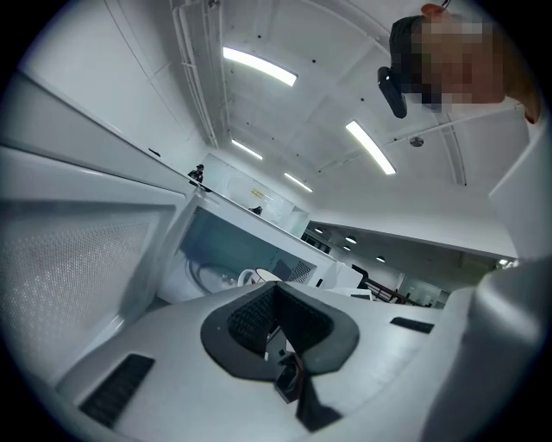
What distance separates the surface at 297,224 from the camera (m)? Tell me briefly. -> Its depth is about 5.70 m.
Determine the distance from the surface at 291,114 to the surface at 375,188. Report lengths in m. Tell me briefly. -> About 3.08 m.
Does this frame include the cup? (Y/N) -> Y
